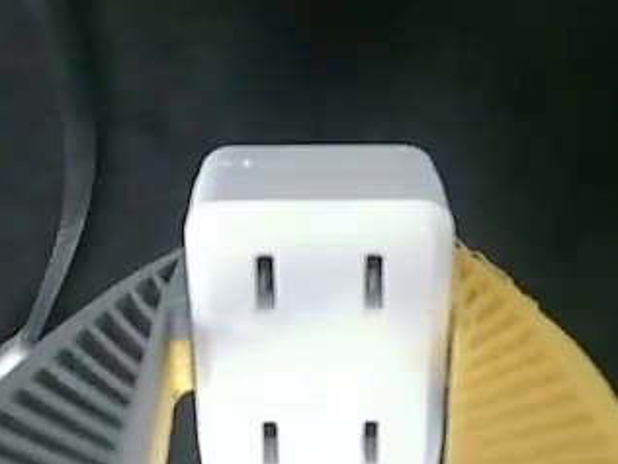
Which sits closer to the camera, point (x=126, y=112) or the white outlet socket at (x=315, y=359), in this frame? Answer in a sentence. Between the white outlet socket at (x=315, y=359) and point (x=126, y=112), the nearer to the camera turns out to be the white outlet socket at (x=315, y=359).
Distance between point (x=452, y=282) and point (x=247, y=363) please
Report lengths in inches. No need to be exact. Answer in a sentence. The distance of point (x=452, y=282) from point (x=247, y=363) is about 1 in.
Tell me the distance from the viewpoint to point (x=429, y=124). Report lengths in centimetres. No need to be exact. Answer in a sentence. Relative to the camera, point (x=429, y=124) sits at a depth of 17 cm.
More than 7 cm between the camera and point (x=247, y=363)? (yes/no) Yes
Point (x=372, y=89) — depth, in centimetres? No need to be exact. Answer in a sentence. The range from the camera to point (x=372, y=89) is 17 cm.
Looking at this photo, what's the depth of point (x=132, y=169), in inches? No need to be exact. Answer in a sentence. The distance from the camera to point (x=132, y=169) is 7 in.
